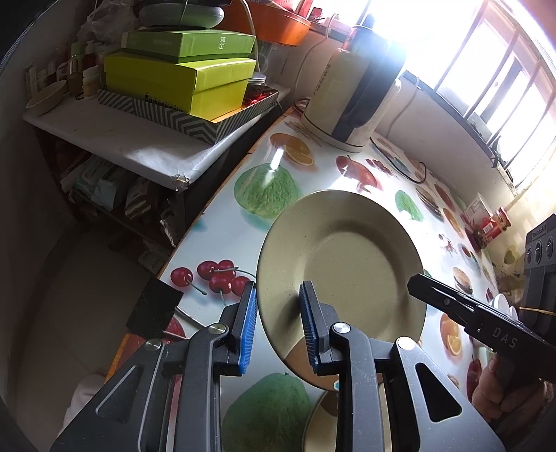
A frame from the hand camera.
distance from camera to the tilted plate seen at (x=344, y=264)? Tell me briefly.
Estimated at 14.6 cm.
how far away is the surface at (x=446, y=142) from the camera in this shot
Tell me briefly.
Depth: 46.3 cm.
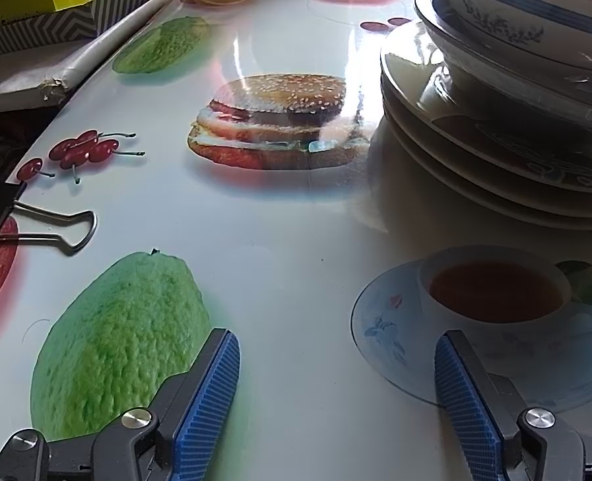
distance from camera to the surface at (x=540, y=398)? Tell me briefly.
Estimated at 10.7 cm.
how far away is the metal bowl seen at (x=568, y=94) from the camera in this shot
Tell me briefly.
Depth: 10.5 cm.
